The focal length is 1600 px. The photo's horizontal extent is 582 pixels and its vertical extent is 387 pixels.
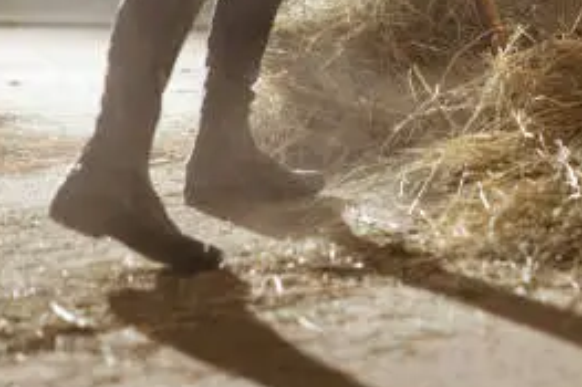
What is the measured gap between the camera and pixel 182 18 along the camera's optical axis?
2.48 metres

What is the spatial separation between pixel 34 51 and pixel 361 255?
314 centimetres

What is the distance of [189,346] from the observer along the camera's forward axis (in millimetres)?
2063

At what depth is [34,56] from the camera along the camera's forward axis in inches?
210

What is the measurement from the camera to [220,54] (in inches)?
117

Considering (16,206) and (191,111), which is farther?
(191,111)

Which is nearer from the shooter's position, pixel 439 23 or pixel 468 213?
pixel 468 213

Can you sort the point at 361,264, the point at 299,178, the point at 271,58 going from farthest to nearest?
the point at 271,58 > the point at 299,178 > the point at 361,264

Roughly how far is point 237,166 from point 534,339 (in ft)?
3.42

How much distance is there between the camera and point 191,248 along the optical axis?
2.42m

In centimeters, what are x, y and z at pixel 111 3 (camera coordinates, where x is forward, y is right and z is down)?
(710, -79, -84)

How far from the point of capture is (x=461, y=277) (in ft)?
7.80

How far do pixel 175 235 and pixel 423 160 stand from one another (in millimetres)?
690

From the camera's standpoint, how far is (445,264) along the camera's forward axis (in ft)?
8.06

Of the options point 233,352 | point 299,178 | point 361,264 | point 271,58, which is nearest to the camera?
point 233,352

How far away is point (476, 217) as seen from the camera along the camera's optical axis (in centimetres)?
262

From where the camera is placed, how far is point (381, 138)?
10.9 ft

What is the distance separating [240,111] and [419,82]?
595 millimetres

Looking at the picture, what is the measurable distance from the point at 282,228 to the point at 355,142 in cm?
63

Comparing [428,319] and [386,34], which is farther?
[386,34]

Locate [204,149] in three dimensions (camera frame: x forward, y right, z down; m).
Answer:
(3.00, -0.16, -0.08)

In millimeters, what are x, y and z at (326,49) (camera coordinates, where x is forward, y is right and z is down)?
(3577, 78, -321)

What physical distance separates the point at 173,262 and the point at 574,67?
101 centimetres
